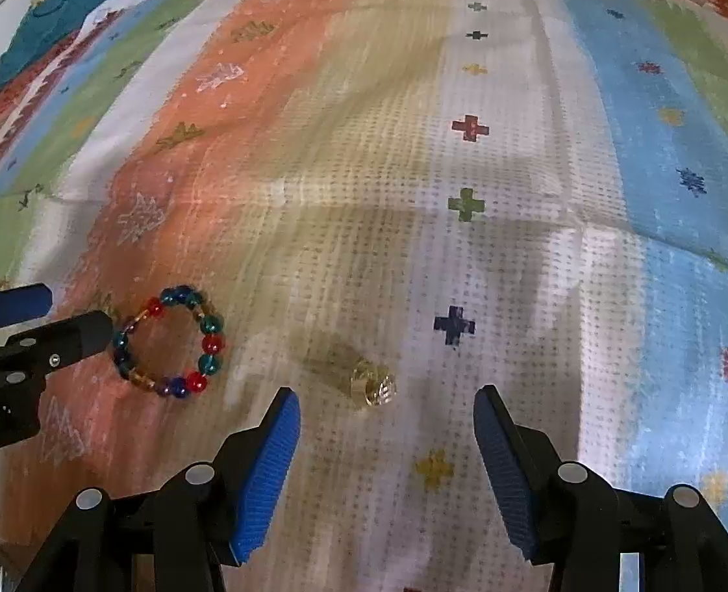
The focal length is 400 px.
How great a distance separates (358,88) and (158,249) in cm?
15.4

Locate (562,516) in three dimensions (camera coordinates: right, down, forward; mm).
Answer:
(39, 45, 64)

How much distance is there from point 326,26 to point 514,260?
25.0 cm

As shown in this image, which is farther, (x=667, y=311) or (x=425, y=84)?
(x=425, y=84)

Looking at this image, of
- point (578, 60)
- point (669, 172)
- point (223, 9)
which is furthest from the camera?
point (223, 9)

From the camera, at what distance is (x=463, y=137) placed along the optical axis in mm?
195

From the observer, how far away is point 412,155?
0.193m

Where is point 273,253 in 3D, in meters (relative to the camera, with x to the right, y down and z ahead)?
(-0.043, -0.020, 0.185)

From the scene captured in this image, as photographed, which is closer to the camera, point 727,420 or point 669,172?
point 727,420

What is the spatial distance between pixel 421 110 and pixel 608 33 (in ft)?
0.707

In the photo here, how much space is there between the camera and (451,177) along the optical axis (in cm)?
18.4

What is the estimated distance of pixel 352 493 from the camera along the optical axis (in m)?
0.137

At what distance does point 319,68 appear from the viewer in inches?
9.61

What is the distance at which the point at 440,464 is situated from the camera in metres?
0.136

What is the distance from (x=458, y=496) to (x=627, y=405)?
7.7 centimetres

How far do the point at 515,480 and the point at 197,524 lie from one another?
67mm

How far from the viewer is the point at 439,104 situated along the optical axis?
0.208 metres

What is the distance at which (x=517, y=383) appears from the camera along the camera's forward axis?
0.468 ft

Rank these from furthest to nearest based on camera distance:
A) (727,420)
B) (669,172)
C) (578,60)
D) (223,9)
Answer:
(223,9), (578,60), (669,172), (727,420)

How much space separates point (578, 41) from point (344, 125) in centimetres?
20.6

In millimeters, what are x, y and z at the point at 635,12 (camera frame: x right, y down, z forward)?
(276, -302, 264)

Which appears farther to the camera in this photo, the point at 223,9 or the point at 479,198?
the point at 223,9

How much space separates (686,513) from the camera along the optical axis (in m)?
0.052
